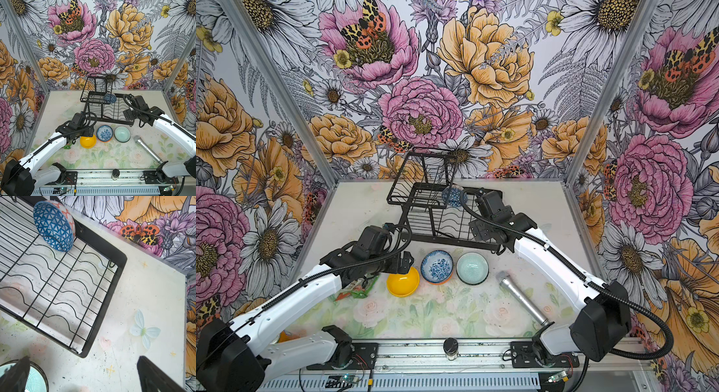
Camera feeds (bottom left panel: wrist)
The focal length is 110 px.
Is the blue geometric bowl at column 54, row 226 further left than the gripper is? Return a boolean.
true
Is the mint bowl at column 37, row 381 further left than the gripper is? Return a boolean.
true
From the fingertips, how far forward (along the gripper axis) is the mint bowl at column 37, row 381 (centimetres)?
roughly 5.1cm
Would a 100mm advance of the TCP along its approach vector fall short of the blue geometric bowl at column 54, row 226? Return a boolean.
true
